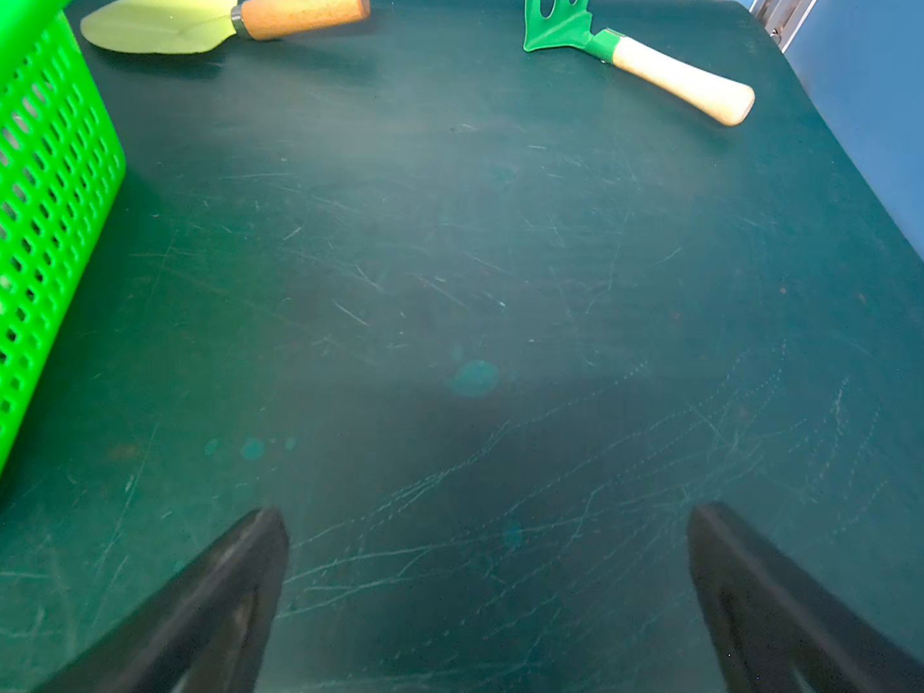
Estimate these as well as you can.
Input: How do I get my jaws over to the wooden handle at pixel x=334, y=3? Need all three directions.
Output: You'd move 9.3 centimeters left, 12.4 centimeters up and 26.5 centimeters forward.
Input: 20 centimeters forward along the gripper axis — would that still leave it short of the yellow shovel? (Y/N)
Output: Y.
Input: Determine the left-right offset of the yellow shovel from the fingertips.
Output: From here, 22.2 centimeters left.
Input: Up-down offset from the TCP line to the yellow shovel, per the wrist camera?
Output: Roughly 11.8 centimeters up.
